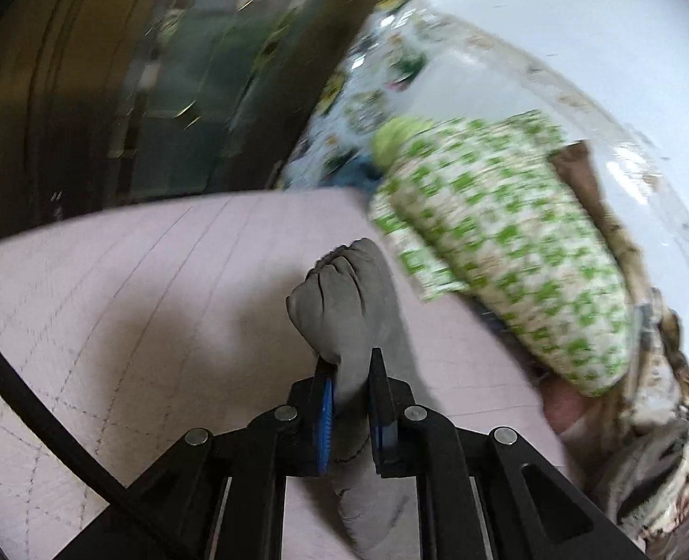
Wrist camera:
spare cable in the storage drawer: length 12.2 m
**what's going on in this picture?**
A black two-jaw gripper is holding a bunched piece of grey cloth over a pale quilted surface, with a patterned pillow and some piled fabric off to the right.

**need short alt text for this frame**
Gripper pinching grey fabric on a bed

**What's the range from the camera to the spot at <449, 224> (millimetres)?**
Approx. 372 mm.

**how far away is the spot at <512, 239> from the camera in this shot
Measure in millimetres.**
Approx. 333 mm.

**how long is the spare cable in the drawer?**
12.2 m

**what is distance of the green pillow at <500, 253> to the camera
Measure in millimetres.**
Approx. 342 mm.

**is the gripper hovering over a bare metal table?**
No, it's over a light pinkish quilted surface.

